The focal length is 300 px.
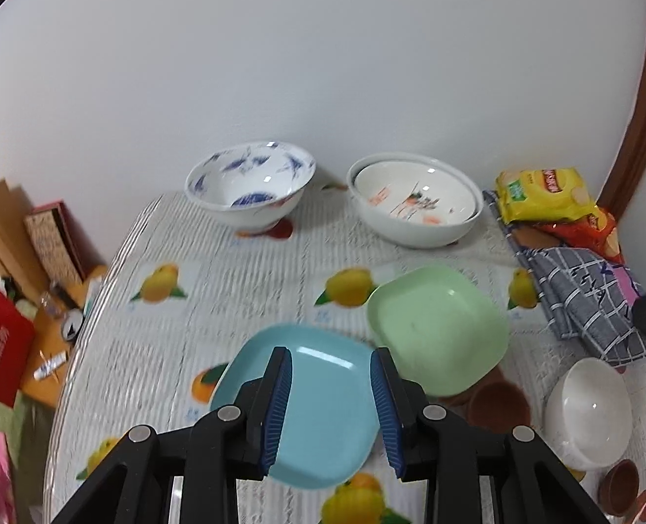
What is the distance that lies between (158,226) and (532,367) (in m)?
0.564

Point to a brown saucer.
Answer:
(622, 485)

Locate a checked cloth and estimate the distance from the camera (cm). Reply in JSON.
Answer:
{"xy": [581, 291], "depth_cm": 27.5}

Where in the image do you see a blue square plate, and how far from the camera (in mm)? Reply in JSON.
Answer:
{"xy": [326, 410], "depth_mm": 244}

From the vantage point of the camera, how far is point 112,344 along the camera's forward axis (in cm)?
29.1

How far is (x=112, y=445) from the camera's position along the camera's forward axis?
0.687 ft

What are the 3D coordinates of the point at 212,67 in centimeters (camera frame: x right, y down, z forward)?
(-16.8, -29.9, 37.0)

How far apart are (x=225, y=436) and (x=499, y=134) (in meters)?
0.567

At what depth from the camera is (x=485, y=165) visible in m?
0.477

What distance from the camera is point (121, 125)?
415 mm

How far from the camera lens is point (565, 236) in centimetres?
39.8

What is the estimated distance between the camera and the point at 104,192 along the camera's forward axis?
0.504 m

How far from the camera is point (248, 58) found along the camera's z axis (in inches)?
14.41

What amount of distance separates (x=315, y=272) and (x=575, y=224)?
450 mm

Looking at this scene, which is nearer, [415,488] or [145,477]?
[145,477]

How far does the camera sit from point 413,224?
33.8 cm

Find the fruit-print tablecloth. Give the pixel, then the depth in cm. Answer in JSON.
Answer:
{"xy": [257, 291], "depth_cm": 35.0}

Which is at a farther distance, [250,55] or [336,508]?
[250,55]

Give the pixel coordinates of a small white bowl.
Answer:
(586, 411)

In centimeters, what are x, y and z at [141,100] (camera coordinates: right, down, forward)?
(-30.7, -27.8, 39.0)

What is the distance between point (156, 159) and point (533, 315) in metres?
0.651

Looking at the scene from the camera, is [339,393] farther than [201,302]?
No

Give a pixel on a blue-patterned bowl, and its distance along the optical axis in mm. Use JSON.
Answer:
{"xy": [249, 189], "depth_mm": 465}
